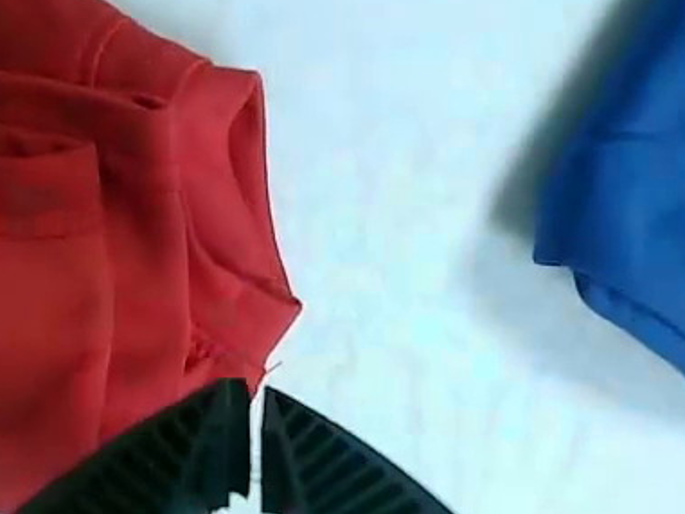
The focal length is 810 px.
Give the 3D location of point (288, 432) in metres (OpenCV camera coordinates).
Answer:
(-0.008, 0.025, 0.117)

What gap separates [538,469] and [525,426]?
0.013 meters

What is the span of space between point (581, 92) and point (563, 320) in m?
0.057

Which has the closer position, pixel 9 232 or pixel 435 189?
pixel 9 232

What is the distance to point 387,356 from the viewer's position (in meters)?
0.208

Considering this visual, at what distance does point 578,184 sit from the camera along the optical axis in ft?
0.647

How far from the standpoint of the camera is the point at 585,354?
219 mm

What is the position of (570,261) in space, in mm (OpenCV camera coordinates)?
(52, 1, 192)

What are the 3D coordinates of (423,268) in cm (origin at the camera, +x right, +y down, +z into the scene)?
(2.0, 0.3, 20.7)

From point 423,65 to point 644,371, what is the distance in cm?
9.9

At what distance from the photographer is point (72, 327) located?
175 millimetres

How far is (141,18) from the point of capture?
0.186 m

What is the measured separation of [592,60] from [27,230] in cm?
14.1

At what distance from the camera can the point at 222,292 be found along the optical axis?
19.1 cm

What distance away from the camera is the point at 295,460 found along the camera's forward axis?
0.109 metres

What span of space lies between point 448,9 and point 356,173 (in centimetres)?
4.4

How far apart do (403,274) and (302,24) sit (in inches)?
2.57

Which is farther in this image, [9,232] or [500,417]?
[500,417]

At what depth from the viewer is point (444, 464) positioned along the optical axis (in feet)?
0.706

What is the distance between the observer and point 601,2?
0.208 meters
